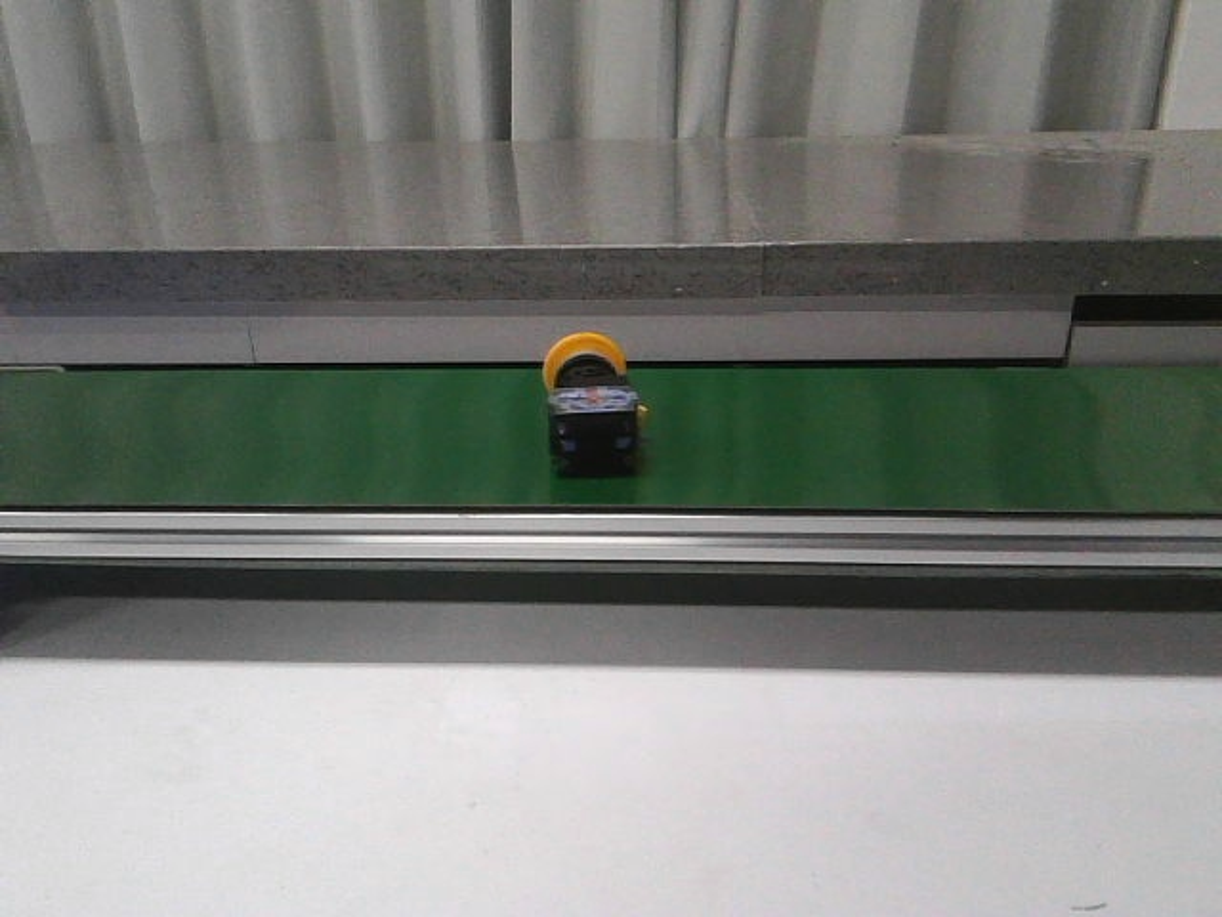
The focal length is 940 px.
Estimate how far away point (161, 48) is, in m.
1.23
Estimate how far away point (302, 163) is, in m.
1.28
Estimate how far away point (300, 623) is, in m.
0.41
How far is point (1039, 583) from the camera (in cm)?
42.2
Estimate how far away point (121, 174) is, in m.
1.33
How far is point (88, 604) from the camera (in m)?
0.42
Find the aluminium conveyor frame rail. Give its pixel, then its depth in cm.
(186, 535), 37.4 cm
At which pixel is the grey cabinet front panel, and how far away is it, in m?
(846, 337), 0.680 m
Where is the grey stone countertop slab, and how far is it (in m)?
(398, 218), 1.288 m
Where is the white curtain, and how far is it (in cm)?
(73, 71), 125.7 cm
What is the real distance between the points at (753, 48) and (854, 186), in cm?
22.2
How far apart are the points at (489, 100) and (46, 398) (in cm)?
89.3
